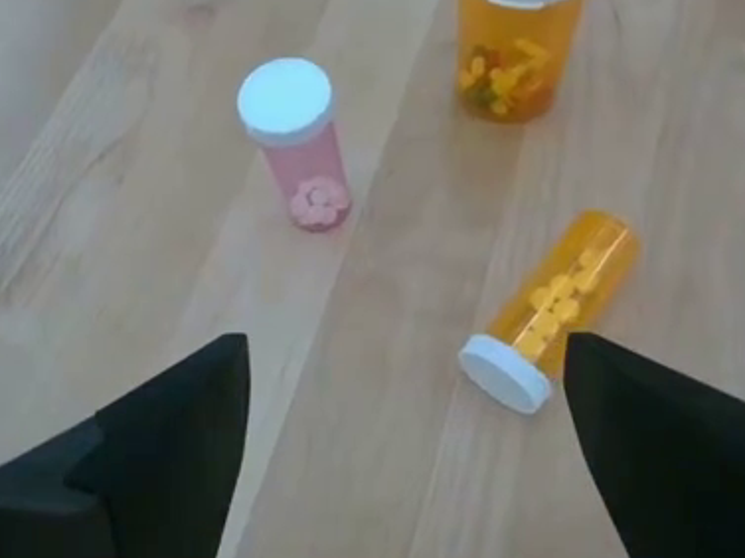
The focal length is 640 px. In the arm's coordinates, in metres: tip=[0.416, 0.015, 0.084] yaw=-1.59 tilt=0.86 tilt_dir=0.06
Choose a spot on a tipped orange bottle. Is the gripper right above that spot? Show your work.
Tipped orange bottle: at (552, 311)
Where the gripper would land: (414, 465)
Gap right in the image ≈ 0.042 m
Gap up in the image ≈ 0.039 m
Image right, in the arm's axes = (cos(yaw), sin(yaw)) = (cos(-1.59), sin(-1.59)) = (-0.019, -1.000)
Image up, in the arm's axes = (-sin(yaw), cos(yaw)) = (1.000, -0.019)
Move = gap right · image right + gap up · image up = 0.042 · (-0.019, -1.000) + 0.039 · (1.000, -0.019) = (0.038, -0.043) m
Goal = tip + move = (0.416, 0.015) + (0.038, -0.043) = (0.454, -0.028) m
Length of the move = √(0.038² + (-0.043)²) = 0.057 m
Lined up (within 0.02 m)? 0.057 ≥ 0.02, so no
